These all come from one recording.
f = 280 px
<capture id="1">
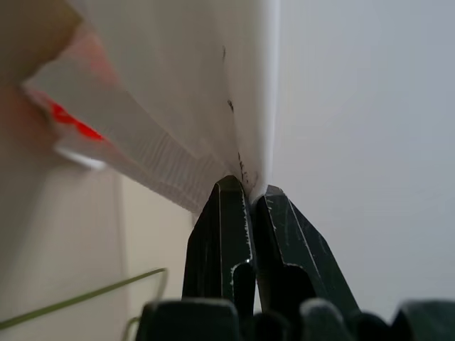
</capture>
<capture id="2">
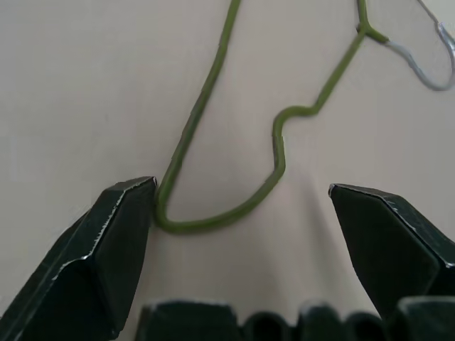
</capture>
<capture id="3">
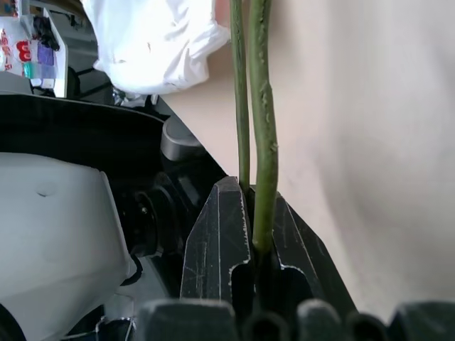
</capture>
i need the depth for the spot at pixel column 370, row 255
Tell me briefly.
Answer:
I'd estimate 4.5 inches.
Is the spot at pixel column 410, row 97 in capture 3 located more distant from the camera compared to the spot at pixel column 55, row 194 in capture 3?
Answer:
nope
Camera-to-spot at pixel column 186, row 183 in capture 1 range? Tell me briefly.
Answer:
It's about 4.5 inches away.
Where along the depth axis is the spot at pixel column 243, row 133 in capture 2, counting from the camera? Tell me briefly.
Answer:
About 4.8 inches.
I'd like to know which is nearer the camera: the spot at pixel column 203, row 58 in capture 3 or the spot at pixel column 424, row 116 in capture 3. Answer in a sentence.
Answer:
The spot at pixel column 424, row 116 in capture 3 is closest.
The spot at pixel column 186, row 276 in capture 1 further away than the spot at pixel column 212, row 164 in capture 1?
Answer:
nope
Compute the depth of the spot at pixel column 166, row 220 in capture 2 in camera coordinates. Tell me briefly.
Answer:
Approximately 3.9 inches.
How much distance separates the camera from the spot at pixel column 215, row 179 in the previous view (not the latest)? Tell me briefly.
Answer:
I'd estimate 4.4 inches.
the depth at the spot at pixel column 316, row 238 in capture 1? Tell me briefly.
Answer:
Close to 2.5 inches.
